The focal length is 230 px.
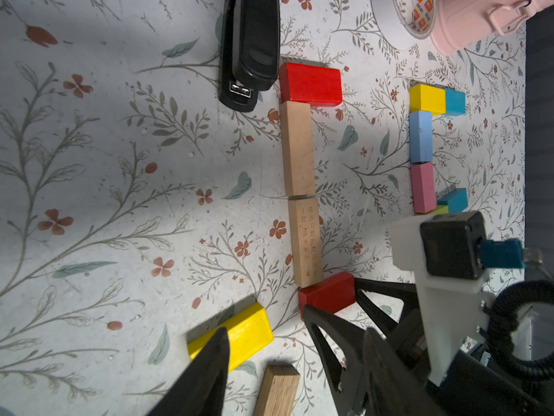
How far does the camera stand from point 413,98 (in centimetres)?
28.5

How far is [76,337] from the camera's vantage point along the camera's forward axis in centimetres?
15.0

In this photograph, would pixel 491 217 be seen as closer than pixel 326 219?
No

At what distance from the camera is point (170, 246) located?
0.561ft

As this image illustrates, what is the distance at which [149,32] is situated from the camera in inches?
6.33

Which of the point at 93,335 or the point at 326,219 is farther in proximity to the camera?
the point at 326,219

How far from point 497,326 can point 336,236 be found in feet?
0.46

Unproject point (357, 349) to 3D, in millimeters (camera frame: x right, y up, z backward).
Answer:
(52, -84, -145)

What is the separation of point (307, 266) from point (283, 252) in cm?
2.5

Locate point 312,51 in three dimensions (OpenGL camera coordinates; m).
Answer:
(0.034, 0.139, -0.219)

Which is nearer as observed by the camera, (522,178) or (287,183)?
(287,183)

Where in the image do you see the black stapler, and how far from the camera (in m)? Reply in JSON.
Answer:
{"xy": [249, 53], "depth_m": 0.145}

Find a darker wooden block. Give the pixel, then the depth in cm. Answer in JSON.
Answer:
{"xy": [276, 389], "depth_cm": 19.9}

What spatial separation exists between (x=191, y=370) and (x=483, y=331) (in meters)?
0.15

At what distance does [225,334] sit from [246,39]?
152 millimetres

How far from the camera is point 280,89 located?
0.670 ft

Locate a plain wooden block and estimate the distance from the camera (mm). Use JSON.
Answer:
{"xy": [297, 147], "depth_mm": 200}

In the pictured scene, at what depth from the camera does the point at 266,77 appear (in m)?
0.15

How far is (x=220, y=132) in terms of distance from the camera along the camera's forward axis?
18.4 centimetres

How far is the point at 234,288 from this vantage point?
194 millimetres
